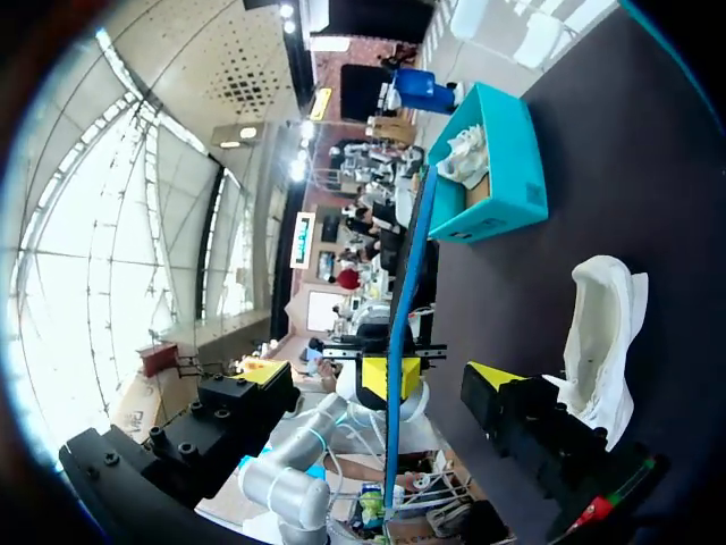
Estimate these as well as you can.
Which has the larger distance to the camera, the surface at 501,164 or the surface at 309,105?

the surface at 309,105

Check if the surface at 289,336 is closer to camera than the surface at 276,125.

no

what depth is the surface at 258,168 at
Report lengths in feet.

18.1 ft

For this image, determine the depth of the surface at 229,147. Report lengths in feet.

15.8 ft

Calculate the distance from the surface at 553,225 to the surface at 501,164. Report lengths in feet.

0.5 ft

